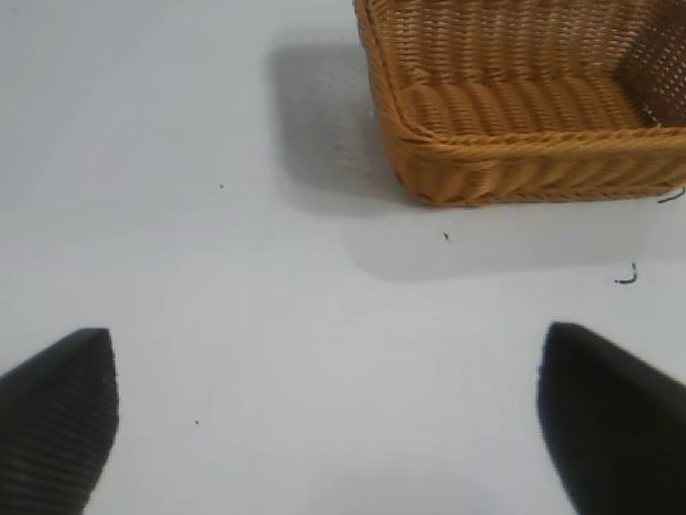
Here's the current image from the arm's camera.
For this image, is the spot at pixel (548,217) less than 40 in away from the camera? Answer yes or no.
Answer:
yes
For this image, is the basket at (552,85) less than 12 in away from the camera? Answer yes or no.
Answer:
no
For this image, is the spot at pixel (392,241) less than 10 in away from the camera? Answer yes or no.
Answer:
no
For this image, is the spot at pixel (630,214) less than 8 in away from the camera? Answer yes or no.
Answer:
no
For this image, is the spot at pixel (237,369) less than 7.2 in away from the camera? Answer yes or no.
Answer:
no
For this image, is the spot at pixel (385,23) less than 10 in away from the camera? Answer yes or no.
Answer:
no
